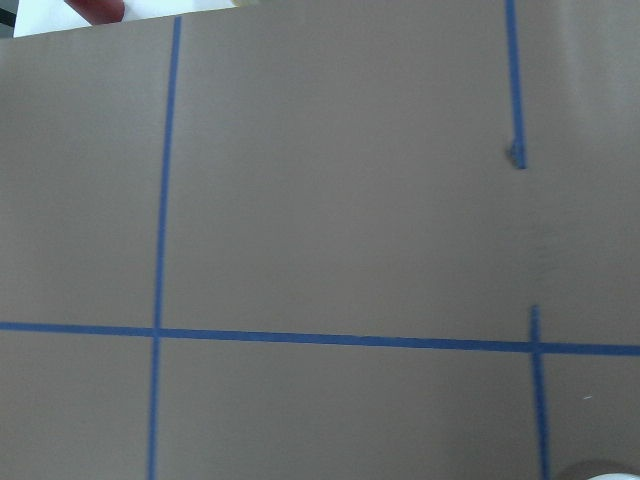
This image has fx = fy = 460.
If you measured straight from the spot at pixel (x=101, y=150) to the spot at pixel (x=228, y=116) with a ruler, what would you get in cm? Format: JSON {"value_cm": 18}
In three-dimensional space, how far apart are the spot at pixel (x=330, y=216) and the spot at pixel (x=130, y=160) in cm? Format: JSON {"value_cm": 27}
What's the distance from my viewpoint to the spot at pixel (x=101, y=150) in cm? Format: JSON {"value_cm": 59}
What's the distance to the spot at pixel (x=517, y=73) from the camera position in cm? Format: JSON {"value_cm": 49}
How far away from the viewer does the spot at pixel (x=201, y=185) sit in cm? Format: JSON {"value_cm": 55}
Give the depth of the spot at pixel (x=228, y=116) relative to the camera. Measure in cm. Format: JSON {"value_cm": 56}
